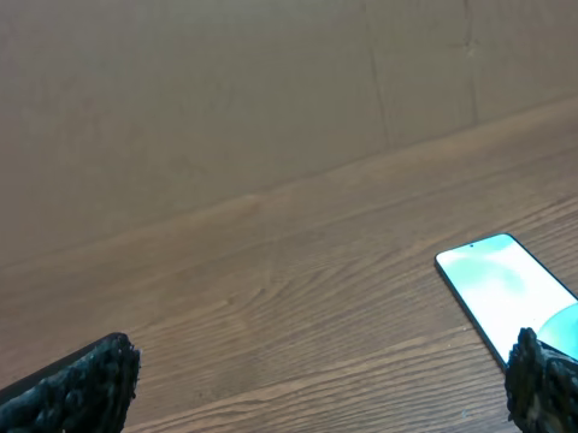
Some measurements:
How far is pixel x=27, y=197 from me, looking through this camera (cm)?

62.5

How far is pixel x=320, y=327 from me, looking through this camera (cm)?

33.5

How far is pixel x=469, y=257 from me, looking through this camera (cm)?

33.5

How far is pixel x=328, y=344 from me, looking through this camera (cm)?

31.7

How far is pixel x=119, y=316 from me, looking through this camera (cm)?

45.0

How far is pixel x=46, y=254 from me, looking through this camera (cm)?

66.9

